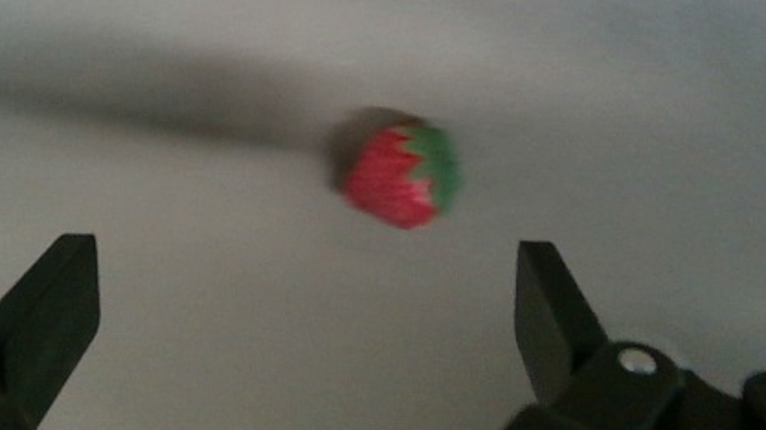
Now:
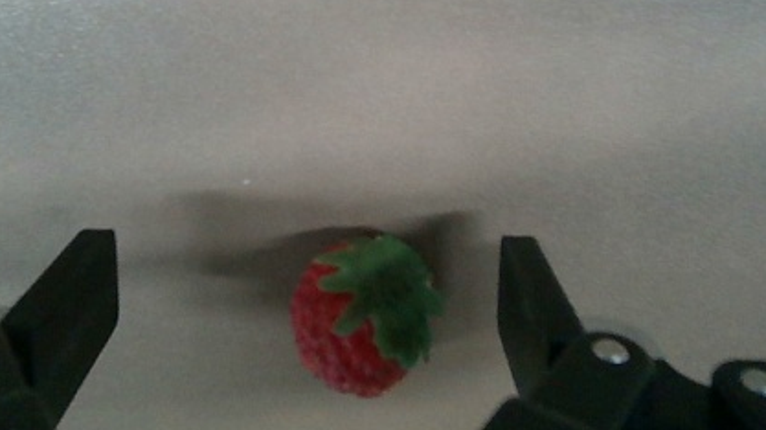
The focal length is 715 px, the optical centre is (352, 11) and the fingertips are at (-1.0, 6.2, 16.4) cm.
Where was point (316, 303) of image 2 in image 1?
[391, 157]
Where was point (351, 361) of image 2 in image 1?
[409, 199]
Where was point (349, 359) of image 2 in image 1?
[408, 198]
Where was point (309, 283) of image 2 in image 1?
[387, 144]
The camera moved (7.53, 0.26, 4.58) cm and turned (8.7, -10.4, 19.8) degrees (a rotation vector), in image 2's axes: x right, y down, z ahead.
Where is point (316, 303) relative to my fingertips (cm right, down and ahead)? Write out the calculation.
Match in image 1: (391, 157)
Lens distortion: small
Corrected for the turn = (391, 157) rotated by (-8.7, 10.4, -19.8) degrees = (597, 232)
Parallax in x = 597 - 316 = 281 px
Pixels from centre = 597 - 352 = 245 px
Depth = (focal length * move right - pixels from centre * move ahead) / parallax = (715 * 7.53 - 245 * 4.58) / 281 = (5383.95 - 1122.1) / 281 = 4261.85 / 281 = 15.2 cm
Right of the camera = (x - centre x) * depth / focal length = (316 - 352) * 15.2 / 715 = -0.8 cm
Down from the camera = (y - centre y) * depth / focal length = (303 - 11) * 15.2 / 715 = 6.2 cm
From the fingertips = (right, down, depth) - fingertips = (-0.8, 6.2, 15.2) - (-1.0, 6.2, 16.4) = (0.2, 0.0, -1.2) cm
Between the fingers? yes
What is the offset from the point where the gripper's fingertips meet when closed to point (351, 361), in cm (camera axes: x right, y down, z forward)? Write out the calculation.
Match in image 1: (409, 199)
Lens distortion: small
Corrected for the turn = (409, 199) rotated by (-8.7, 10.4, -19.8) degrees = (634, 272)
Parallax in x = 634 - 351 = 283 px
Pixels from centre = 634 - 352 = 282 px
Depth = (focal length * move right - pixels from centre * move ahead) / parallax = (715 * 7.53 - 282 * 4.58) / 283 = (5383.95 - 1291.56) / 283 = 4092.39 / 283 = 14.5 cm
Right of the camera = (x - centre x) * depth / focal length = (351 - 352) * 14.5 / 715 = 0.0 cm
Down from the camera = (y - centre y) * depth / focal length = (361 - 11) * 14.5 / 715 = 7.1 cm
From the fingertips = (right, down, depth) - fingertips = (0.0, 7.1, 14.5) - (-1.0, 6.2, 16.4) = (1.0, 0.9, -1.9) cm
Between the fingers? yes
